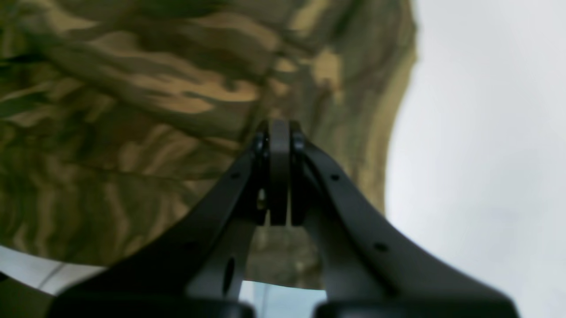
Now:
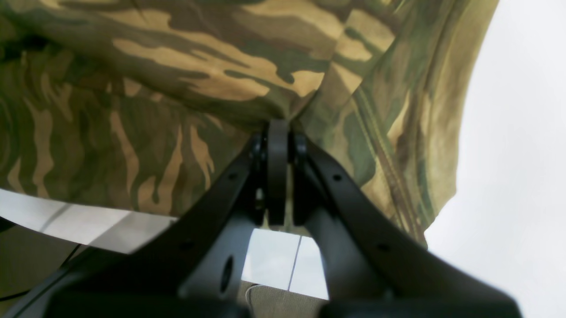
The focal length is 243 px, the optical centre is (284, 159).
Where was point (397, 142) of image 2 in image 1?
hidden
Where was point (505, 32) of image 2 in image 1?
[418, 106]
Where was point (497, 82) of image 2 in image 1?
[420, 143]
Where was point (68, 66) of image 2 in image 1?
[73, 148]
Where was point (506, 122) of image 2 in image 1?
[434, 174]
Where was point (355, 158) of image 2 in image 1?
hidden
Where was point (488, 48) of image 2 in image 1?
[408, 119]
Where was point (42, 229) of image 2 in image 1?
[40, 288]
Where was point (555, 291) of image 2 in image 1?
out of view
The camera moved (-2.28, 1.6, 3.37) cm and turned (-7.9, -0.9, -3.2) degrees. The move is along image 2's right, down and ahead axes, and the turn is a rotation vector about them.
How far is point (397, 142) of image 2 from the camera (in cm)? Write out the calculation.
Same point in image 1: hidden, so can't triangulate
Estimated depth ≈ 14.7 cm
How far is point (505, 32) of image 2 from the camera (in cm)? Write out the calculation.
Same point in image 1: (418, 106)
Lens distortion: small
Without the rotation = (418, 106) rotated by (7.9, 0.9, 3.2) degrees = (432, 77)
Disparity in x = 432 − 505 = -73 px
Pixels from centre = 432 − 284 = 148 px
Depth = (focal length × move right − pixels from centre × move ahead) / disparity = (243 × (-2.28) − 148 × 3.37) / (-73) = (-554.04 − 498.76) / (-73) = -1052.8 / (-73) = 14.4 cm
